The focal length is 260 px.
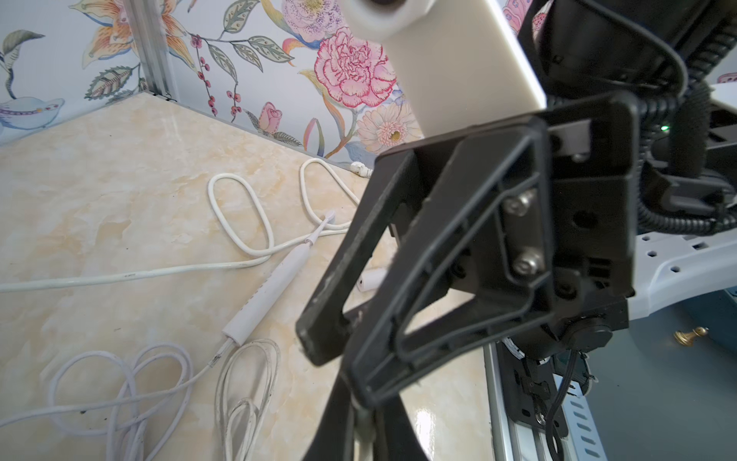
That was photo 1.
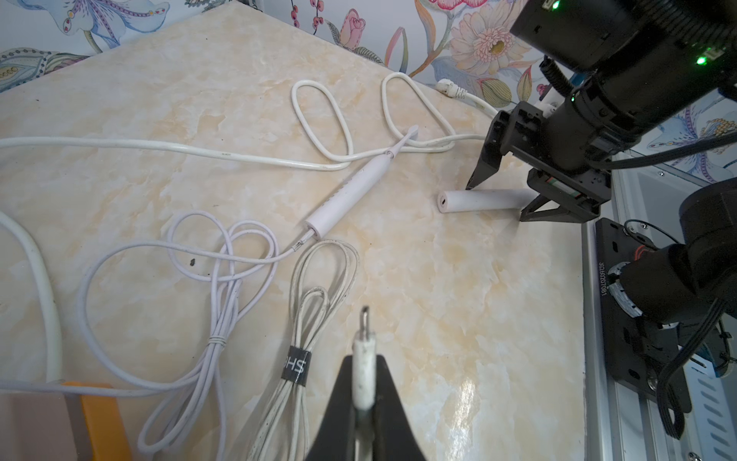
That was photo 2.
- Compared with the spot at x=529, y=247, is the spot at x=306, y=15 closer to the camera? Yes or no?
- no
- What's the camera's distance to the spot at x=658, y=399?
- 9.1 inches
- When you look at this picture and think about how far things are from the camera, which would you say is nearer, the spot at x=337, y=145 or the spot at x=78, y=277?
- the spot at x=78, y=277
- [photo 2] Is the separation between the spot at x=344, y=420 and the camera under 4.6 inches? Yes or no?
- yes
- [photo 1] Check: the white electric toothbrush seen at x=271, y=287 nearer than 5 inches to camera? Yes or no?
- no
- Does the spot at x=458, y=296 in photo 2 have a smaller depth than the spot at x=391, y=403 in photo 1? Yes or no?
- no
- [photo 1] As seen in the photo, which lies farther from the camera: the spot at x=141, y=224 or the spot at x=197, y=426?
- the spot at x=141, y=224
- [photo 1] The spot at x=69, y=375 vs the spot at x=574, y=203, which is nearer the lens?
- the spot at x=574, y=203
